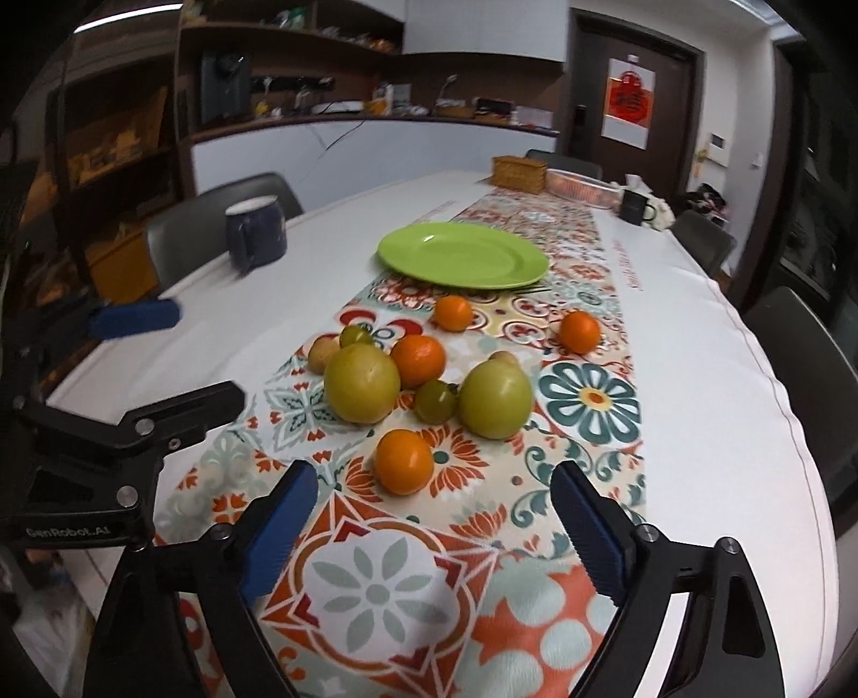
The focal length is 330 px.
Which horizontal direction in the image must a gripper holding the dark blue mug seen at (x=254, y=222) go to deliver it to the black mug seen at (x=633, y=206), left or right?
right
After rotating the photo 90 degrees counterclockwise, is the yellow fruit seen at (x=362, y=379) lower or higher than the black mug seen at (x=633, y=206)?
lower
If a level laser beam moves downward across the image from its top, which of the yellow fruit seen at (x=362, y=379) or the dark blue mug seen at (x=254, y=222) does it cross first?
the dark blue mug
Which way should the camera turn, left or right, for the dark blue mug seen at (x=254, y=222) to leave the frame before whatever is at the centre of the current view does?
right
